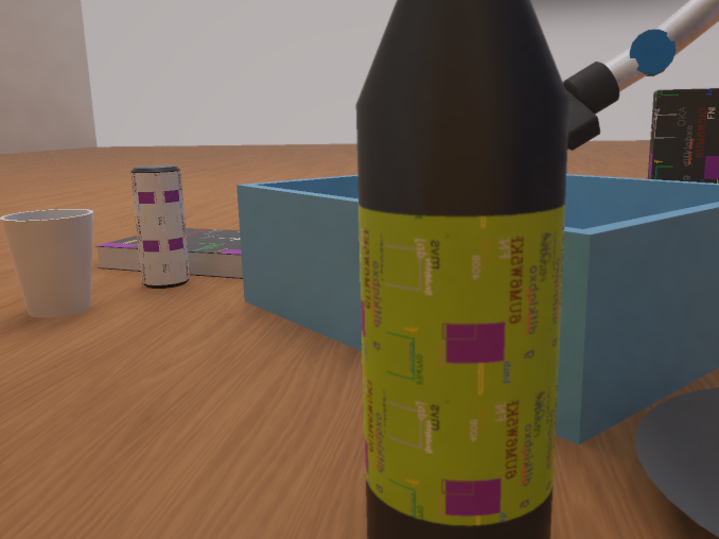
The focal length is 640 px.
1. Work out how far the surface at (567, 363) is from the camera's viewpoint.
357mm
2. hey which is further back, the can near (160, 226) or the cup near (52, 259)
The can
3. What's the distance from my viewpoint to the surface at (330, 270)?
534mm
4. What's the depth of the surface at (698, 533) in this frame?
280mm
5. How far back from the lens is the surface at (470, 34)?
199mm
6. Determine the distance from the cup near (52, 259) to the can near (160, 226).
126mm
